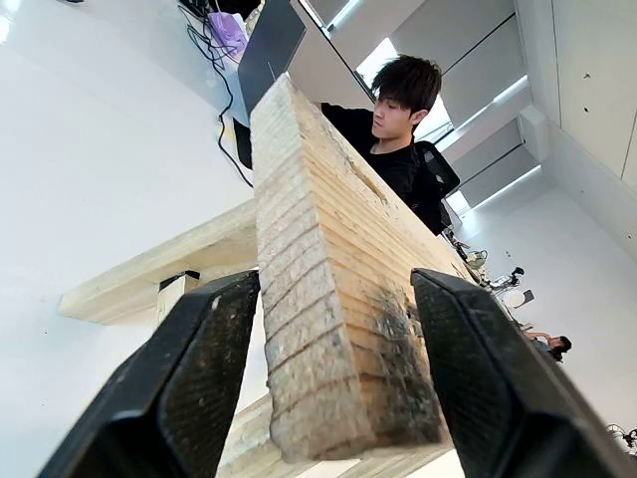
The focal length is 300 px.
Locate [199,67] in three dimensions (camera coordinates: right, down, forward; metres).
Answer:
(-0.289, -0.429, 0.678)

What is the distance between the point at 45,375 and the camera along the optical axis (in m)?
0.197

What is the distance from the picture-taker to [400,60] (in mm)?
885

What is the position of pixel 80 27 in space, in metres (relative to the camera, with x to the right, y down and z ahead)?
(-0.357, -0.332, 0.425)

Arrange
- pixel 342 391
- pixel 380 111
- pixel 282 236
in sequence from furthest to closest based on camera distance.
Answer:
pixel 380 111, pixel 282 236, pixel 342 391

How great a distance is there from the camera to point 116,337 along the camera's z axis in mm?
243

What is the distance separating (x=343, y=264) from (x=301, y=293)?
15mm

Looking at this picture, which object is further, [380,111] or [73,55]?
[380,111]

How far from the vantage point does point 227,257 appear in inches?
7.16

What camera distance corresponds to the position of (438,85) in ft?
3.019

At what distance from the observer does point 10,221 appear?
0.230 meters

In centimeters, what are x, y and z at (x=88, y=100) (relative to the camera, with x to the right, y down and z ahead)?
(-28.9, -19.0, 36.1)

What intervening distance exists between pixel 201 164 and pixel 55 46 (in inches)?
8.33

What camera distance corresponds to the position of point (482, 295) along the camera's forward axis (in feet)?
0.230

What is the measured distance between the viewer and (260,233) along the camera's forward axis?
4.12 inches

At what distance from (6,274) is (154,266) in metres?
0.119

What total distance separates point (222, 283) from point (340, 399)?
42 mm

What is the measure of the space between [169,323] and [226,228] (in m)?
0.108

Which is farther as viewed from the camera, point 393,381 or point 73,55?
point 73,55

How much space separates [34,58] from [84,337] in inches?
13.26

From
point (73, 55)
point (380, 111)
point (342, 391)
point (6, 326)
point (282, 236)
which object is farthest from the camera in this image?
point (380, 111)

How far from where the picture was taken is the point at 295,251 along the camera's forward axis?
3.56 inches

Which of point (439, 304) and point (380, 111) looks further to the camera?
point (380, 111)
